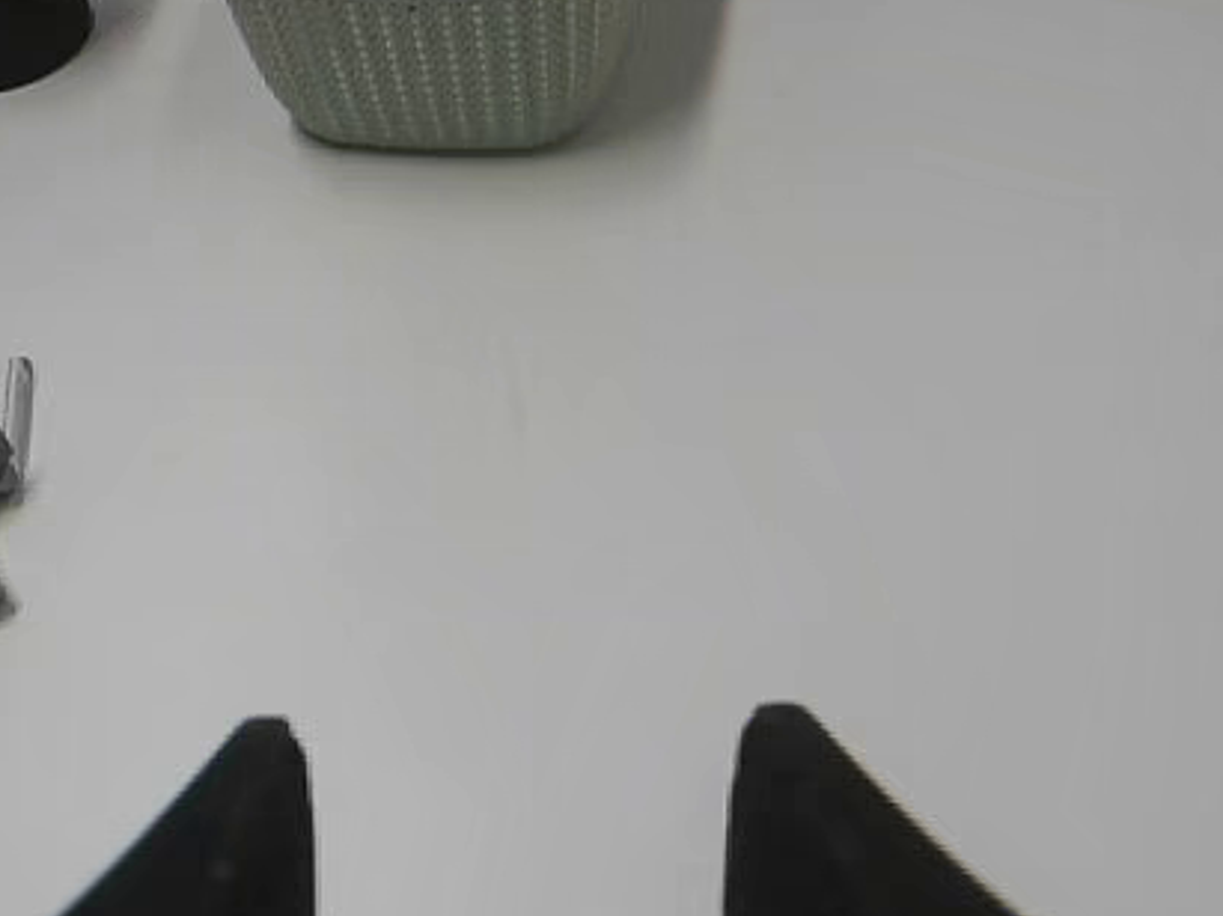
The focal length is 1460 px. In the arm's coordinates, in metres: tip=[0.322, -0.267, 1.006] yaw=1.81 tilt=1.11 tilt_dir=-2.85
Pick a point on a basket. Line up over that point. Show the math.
Basket: at (504, 60)
Going straight down, the gripper lands: below the image
Error right in the image ≈ -0.017 m
Error up in the image ≈ 0.372 m
Image right, in the arm's axes = (cos(yaw), sin(yaw)) = (cos(1.81), sin(1.81)) = (-0.237, 0.972)
Image up, in the arm's axes = (-sin(yaw), cos(yaw)) = (-0.972, -0.237)
Move = error right · image right + error up · image up = -0.017 · (-0.237, 0.972) + 0.372 · (-0.972, -0.237) = (-0.358, -0.105) m
Target = tip + move = (0.322, -0.267) + (-0.358, -0.105) = (-0.036, -0.372) m
Length of the move = √((-0.358)² + (-0.105)²) = 0.373 m
Already lined up (within 0.02 m)? 0.373 ≥ 0.02, so no
